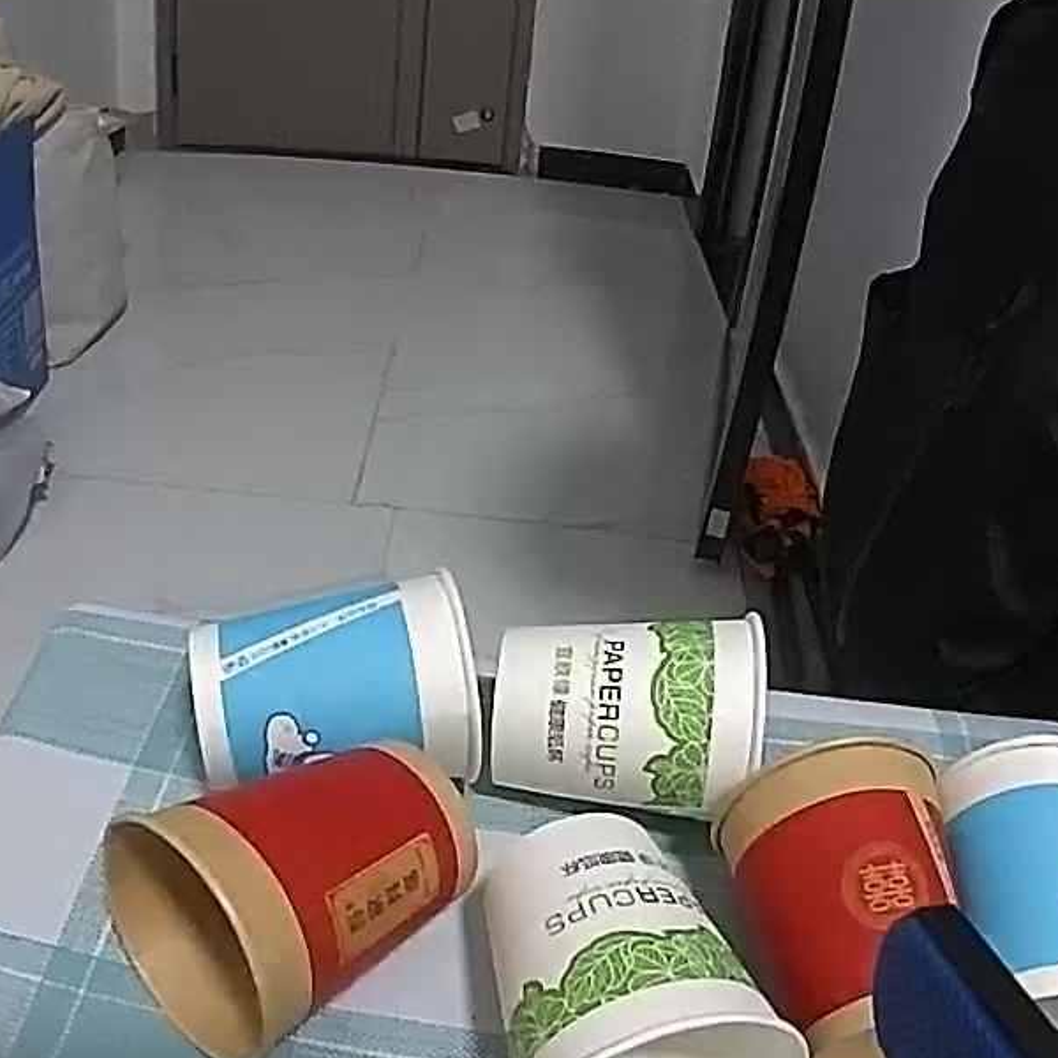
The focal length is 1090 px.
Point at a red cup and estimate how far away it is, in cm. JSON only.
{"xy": [295, 903], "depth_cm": 24.5}
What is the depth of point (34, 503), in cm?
121.0
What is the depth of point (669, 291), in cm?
184.5
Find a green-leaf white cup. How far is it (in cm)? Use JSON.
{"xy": [630, 1009], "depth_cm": 22.1}
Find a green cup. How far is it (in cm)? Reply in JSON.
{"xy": [630, 709], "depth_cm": 31.7}
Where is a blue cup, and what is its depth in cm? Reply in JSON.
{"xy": [1044, 877], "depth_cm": 26.0}
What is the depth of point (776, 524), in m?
1.127
